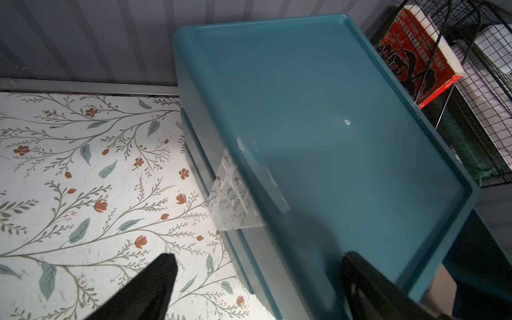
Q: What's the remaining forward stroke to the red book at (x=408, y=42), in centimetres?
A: 28.4 cm
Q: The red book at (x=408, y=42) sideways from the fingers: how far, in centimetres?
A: Right: 25.4 cm
